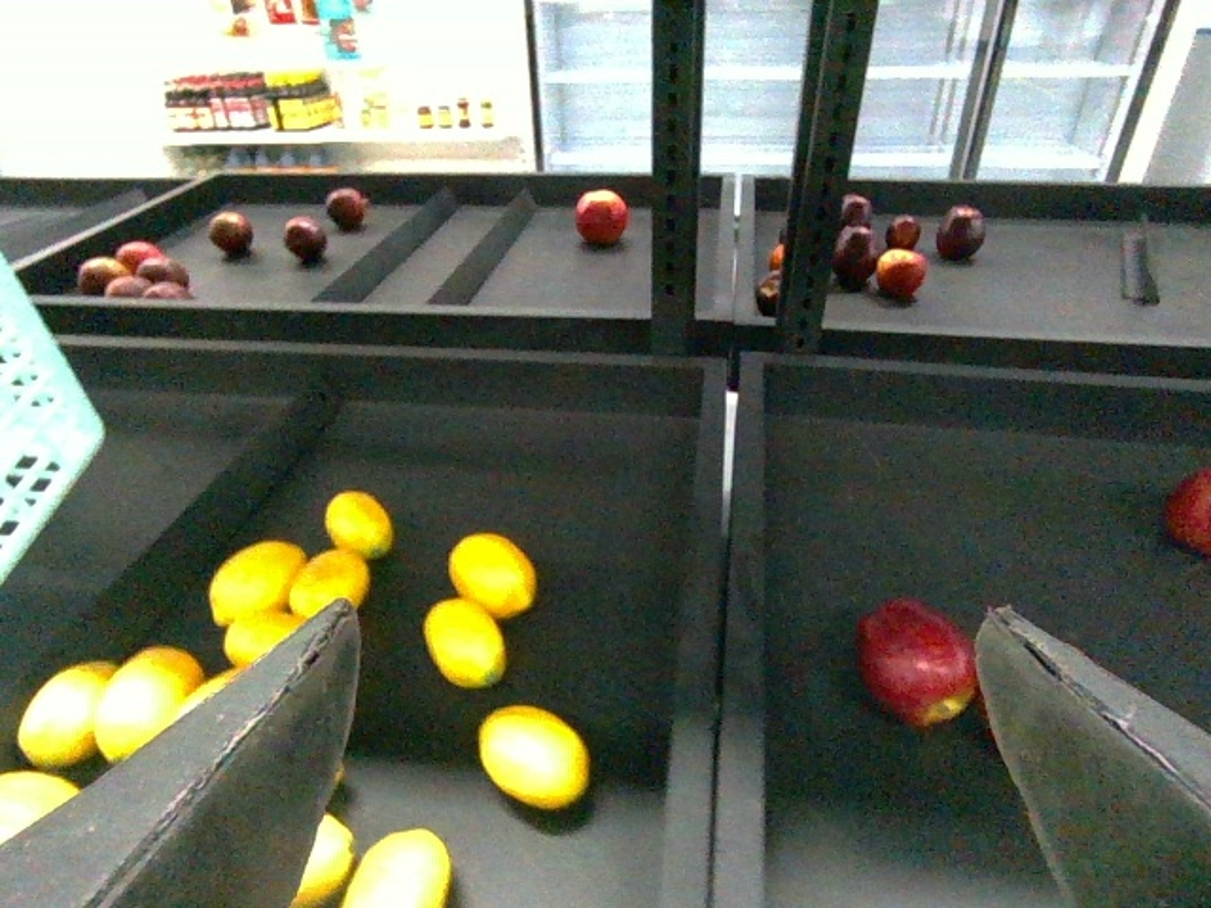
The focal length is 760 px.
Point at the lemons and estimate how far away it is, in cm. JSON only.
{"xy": [534, 753], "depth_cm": 49.6}
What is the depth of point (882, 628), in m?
0.55
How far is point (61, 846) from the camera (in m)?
0.06
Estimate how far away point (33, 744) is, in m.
0.52
